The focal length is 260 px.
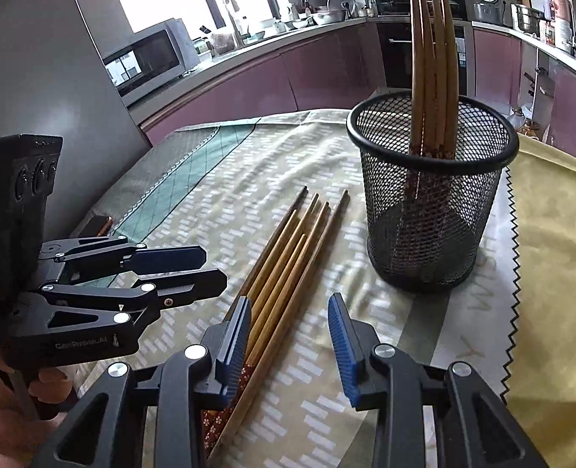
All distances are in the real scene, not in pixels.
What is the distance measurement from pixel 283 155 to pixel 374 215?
191 mm

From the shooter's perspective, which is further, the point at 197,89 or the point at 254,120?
the point at 197,89

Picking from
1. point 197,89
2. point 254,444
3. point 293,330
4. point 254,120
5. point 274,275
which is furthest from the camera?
point 197,89

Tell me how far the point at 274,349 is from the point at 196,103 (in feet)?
2.611

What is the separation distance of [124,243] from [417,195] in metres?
0.192

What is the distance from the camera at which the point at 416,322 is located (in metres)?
0.136

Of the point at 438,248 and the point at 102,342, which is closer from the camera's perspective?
the point at 102,342

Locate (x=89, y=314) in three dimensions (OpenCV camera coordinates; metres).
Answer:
(-0.089, 0.036, 0.089)

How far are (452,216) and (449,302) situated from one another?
0.066 metres

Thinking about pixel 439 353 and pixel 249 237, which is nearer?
pixel 439 353

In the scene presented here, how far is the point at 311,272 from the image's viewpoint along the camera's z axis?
18.3cm

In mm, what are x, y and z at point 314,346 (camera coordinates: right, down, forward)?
(16, 67, 147)

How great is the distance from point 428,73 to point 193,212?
0.257 metres

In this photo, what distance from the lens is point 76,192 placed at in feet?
1.373

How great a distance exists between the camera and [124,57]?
2.017 ft

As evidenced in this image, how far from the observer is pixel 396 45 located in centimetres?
166.0

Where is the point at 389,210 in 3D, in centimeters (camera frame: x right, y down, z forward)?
(5.0, -1.2, 12.1)

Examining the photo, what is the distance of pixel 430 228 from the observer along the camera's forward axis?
0.112 metres

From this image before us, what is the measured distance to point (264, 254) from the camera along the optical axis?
204 mm

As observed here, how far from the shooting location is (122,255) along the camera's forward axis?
15.8cm

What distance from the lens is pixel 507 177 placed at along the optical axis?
0.602 feet

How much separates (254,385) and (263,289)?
67mm

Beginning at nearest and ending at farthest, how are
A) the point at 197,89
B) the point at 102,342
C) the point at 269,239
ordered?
the point at 102,342
the point at 269,239
the point at 197,89
